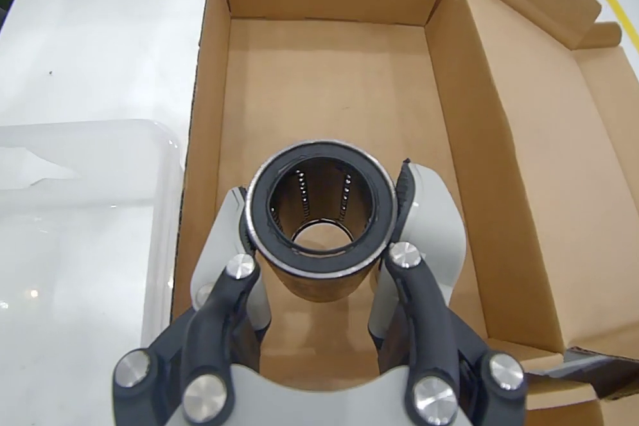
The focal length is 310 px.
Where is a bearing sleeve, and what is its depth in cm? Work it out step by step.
Location: (325, 259)
Edges: (266, 260), (383, 168)
Size in pixels = sqrt((383 - 266)^2 + (260 - 168)^2) = 149 px
Real size ≈ 5.1 cm
Depth = focal length * real size / size in pixels = 310 * 5.1 / 149 = 10.6 cm
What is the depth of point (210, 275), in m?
0.092
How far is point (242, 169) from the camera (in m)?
0.251
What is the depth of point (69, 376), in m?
0.193
